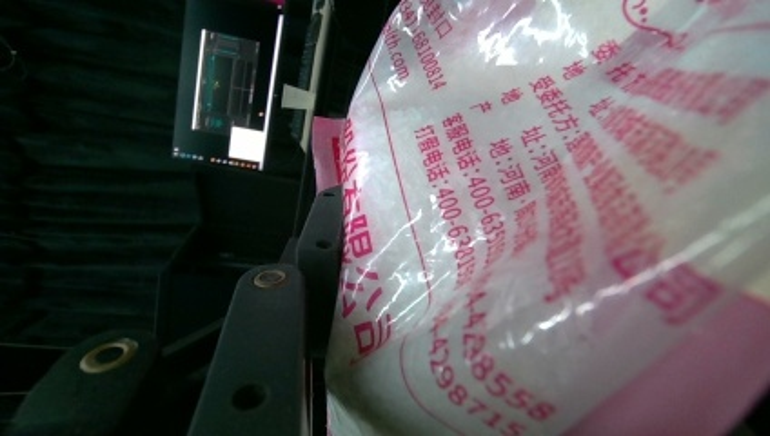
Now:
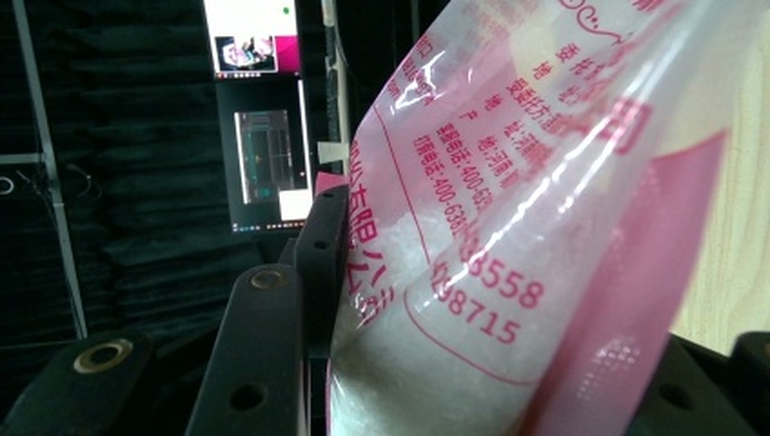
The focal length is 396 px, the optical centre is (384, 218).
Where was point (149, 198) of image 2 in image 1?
[85, 97]
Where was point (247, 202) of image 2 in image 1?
[195, 129]
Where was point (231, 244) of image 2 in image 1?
[168, 168]
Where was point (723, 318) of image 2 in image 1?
hidden
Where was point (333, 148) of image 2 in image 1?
[299, 94]
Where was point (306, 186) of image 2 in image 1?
[261, 128]
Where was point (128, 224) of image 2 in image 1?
[53, 118]
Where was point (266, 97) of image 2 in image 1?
[240, 21]
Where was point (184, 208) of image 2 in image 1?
[123, 117]
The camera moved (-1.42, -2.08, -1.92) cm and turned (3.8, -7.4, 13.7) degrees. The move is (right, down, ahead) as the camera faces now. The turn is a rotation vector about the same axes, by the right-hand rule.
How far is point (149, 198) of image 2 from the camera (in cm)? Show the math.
Same point in image 1: (85, 97)
Lens distortion: small
With the camera's turn undone = (85, 97) rotated by (-3.8, 7.4, -13.7) degrees = (146, 195)
Disparity in x = 146 - 149 = -3 px, too small to triangulate
Estimated depth ≈ 222.9 cm
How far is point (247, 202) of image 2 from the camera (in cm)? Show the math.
Same point in image 1: (195, 129)
Lens distortion: small
With the camera's turn undone = (195, 129) rotated by (-3.8, 7.4, -13.7) degrees = (244, 198)
Disparity in y = 198 - 202 = -4 px, too small to triangulate
Estimated depth ≈ 194.5 cm
